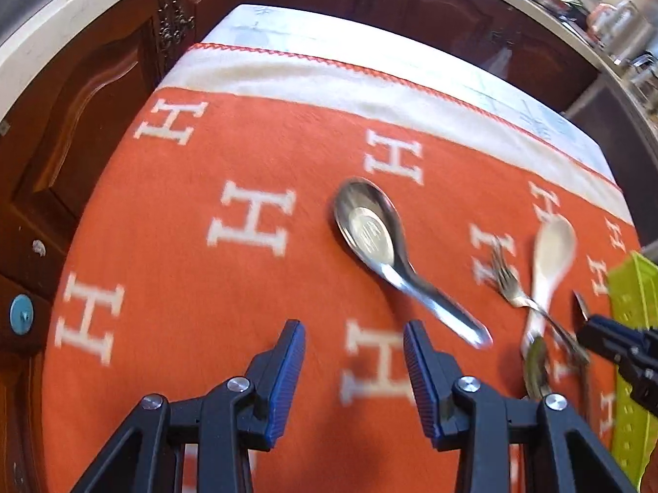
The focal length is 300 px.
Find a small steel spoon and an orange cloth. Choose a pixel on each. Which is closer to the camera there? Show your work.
Small steel spoon: pixel (367, 219), depth ≈ 18.4 cm
Orange cloth: pixel (353, 484), depth ≈ 12.7 cm
Comparison: 12.7 < 18.4
Closer: orange cloth
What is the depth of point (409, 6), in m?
0.605
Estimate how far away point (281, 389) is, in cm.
8.0
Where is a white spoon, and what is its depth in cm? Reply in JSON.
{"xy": [554, 243], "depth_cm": 21.5}
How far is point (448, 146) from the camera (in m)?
0.248
